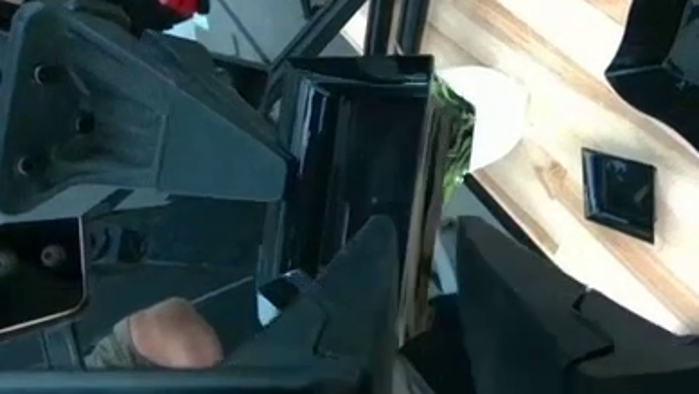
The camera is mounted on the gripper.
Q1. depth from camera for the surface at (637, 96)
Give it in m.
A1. 0.36 meters

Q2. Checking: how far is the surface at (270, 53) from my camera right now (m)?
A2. 3.23 meters

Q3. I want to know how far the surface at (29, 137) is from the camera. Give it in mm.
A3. 156 millimeters

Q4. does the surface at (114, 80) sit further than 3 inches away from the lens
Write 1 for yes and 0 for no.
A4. 1

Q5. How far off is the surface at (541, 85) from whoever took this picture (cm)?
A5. 47 centimeters

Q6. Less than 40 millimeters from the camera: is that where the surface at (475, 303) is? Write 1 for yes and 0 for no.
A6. 0

